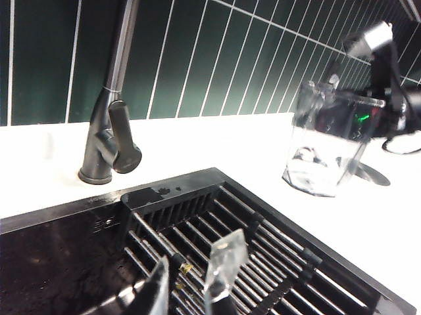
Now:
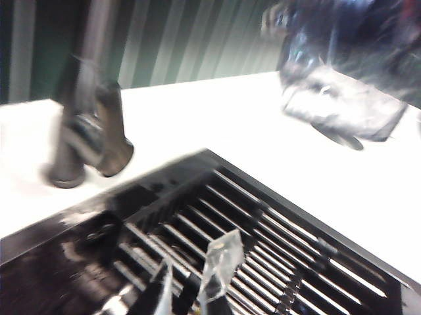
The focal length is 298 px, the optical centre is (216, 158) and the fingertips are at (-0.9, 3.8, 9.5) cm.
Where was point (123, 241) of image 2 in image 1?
[132, 229]
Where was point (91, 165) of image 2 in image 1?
[111, 167]
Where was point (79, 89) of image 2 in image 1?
[106, 111]
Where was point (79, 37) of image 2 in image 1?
[108, 74]
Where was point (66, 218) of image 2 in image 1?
[87, 202]
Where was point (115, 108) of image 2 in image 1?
[123, 120]
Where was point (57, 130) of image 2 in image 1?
[91, 140]
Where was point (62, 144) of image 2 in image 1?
[94, 151]
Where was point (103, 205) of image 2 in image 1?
[117, 197]
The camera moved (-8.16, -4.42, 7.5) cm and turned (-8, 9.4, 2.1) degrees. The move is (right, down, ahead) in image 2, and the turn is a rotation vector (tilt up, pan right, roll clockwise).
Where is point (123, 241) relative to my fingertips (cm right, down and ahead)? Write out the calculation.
Match in image 1: (132, 229)
Lens distortion: small
Without the rotation = (132, 229) rotated by (8, -9.4, -2.1) degrees = (81, 193)
Disparity in y = 193 − 241 = -48 px
Pixels from centre = 193 − 158 = 35 px
Depth = (focal length × move down − pixels from centre × move ahead) / disparity = (298 × (-4.42) − 35 × 7.5) / (-48) = (-1317.16 − 262.5) / (-48) = -1579.66 / (-48) = 32.9 cm
Right of the camera = (x − centre x) × depth / focal length = (123 − 216) × 32.9 / 298 = -10.3 cm
Down from the camera = (y − centre y) × depth / focal length = (241 − 158) × 32.9 / 298 = 9.2 cm
Offset = (right, down, depth) − fingertips = (-10.3, 9.2, 32.9) − (-0.9, 3.8, 9.5) = (-9.4, 5.4, 23.4) cm
Between the fingers? no
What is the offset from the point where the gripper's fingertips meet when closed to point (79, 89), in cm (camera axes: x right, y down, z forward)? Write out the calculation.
Match in image 1: (106, 111)
Lens distortion: small
Without the rotation = (106, 111) rotated by (8, -9.4, -2.1) degrees = (39, 67)
Disparity in x = 39 − 79 = -40 px
Pixels from centre = 39 − 216 = -177 px
Depth = (focal length × move right − pixels from centre × move ahead) / disparity = (298 × (-8.16) − (-177) × 7.5) / (-40) = (-2431.68 − (-1327.5)) / (-40) = -1104.18 / (-40) = 27.6 cm
Right of the camera ≈ -12.5 cm
Down from the camera ≈ -6.3 cm
Offset = (right, down, depth) − fingertips = (-12.5, -6.3, 27.6) − (-0.9, 3.8, 9.5) = (-11.6, -10.1, 18.1) cm
Between the fingers? no
